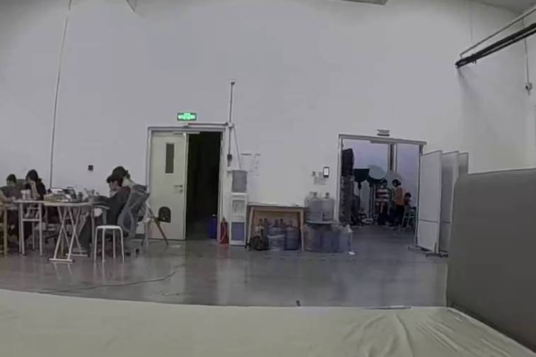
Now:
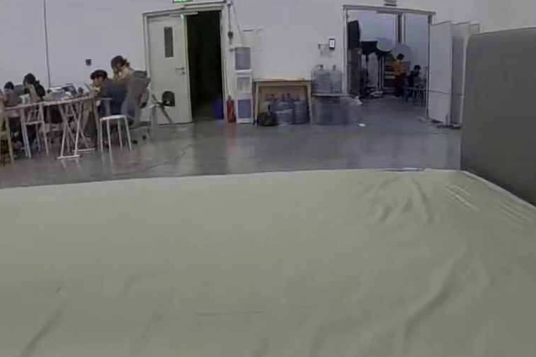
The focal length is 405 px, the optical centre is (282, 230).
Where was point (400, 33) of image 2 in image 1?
[392, 162]
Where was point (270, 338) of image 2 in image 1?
out of view
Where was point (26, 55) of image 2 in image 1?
[31, 150]
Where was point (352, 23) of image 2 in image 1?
[346, 151]
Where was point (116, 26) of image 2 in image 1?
[120, 135]
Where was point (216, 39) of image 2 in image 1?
[215, 160]
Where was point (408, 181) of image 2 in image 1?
[395, 320]
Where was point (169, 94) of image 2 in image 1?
[165, 210]
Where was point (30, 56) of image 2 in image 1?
[35, 151]
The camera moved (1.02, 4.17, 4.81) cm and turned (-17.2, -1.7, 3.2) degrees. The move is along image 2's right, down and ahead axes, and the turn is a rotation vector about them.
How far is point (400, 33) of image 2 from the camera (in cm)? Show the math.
In image 1: (392, 162)
Lens distortion: too large to triangulate
Depth by eye ~ 705.4 cm
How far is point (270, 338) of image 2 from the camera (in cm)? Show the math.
In image 1: out of view, so can't triangulate
Depth by eye ~ 53.3 cm
